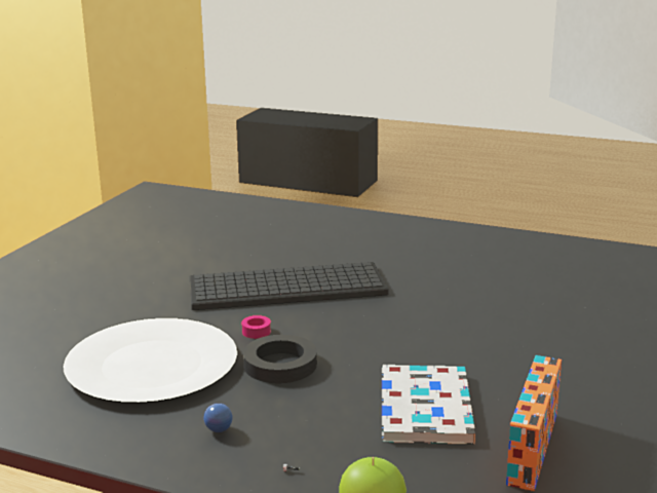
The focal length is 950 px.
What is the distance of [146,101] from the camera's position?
2644 mm

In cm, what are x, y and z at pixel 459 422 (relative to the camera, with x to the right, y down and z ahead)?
(18.0, 24.3, 131.8)

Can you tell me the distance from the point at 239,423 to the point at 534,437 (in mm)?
418

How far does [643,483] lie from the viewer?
1.216 m

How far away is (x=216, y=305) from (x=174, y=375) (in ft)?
0.809

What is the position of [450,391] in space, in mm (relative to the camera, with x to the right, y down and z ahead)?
(177, 212, 1394)

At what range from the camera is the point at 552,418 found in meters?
1.314

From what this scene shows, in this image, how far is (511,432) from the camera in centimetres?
118.3

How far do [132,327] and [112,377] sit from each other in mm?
153

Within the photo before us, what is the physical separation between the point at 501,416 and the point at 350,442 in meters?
0.225

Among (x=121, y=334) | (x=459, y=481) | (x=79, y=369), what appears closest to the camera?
(x=459, y=481)

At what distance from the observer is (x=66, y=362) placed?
148.9cm

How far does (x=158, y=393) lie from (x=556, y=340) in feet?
2.144

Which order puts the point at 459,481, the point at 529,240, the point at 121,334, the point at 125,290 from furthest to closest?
the point at 529,240 > the point at 125,290 > the point at 121,334 > the point at 459,481

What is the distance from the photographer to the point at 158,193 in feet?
7.537

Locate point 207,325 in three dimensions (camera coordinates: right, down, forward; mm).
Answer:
(-203, 132, 1605)

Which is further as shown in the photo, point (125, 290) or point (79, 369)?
point (125, 290)

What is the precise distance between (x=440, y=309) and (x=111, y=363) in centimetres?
57.7

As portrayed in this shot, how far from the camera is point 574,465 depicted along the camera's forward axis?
125.2cm

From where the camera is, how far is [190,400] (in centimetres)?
141.1

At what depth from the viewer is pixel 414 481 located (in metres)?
1.223

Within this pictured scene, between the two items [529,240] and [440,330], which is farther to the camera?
[529,240]

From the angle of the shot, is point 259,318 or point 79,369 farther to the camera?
point 259,318
